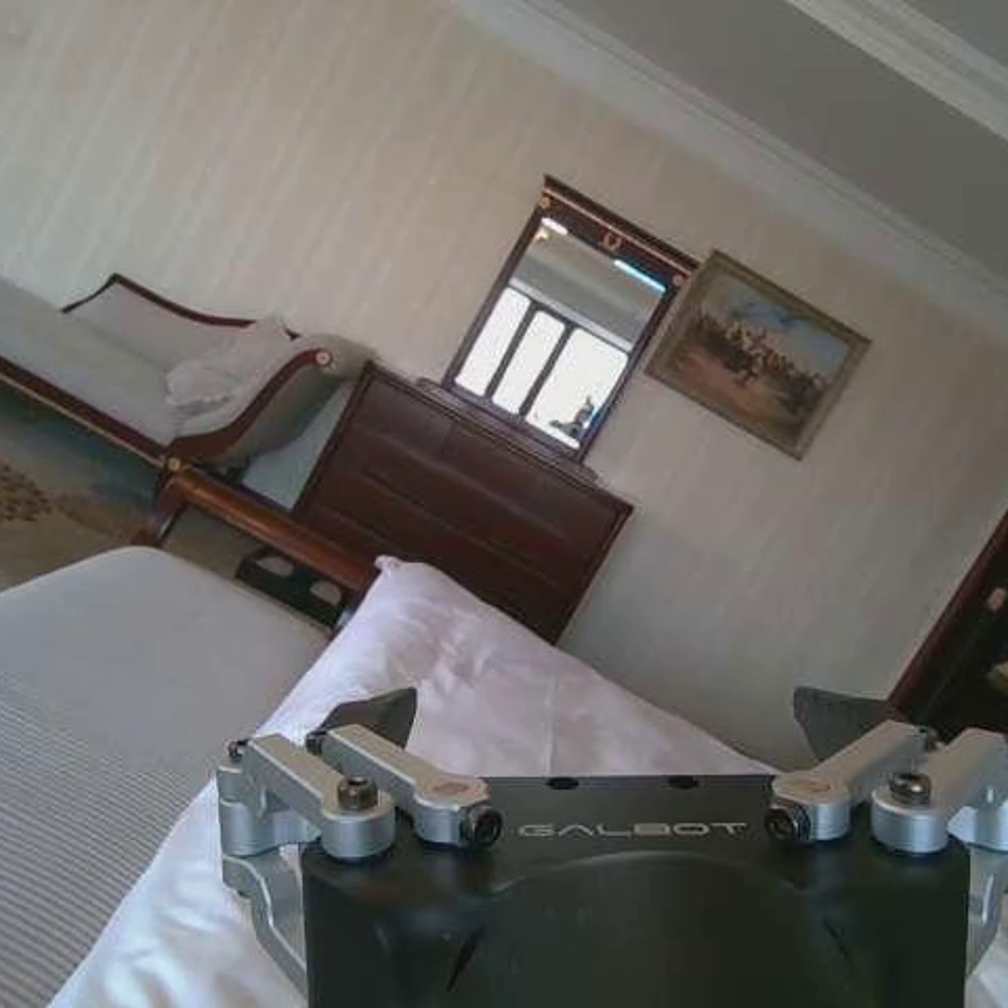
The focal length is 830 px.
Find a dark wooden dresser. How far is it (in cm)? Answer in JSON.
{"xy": [416, 481], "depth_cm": 319.1}
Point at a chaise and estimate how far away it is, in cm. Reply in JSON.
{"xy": [103, 358], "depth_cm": 307.0}
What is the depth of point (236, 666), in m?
1.346
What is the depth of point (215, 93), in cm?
342.5
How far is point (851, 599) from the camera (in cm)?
381.7
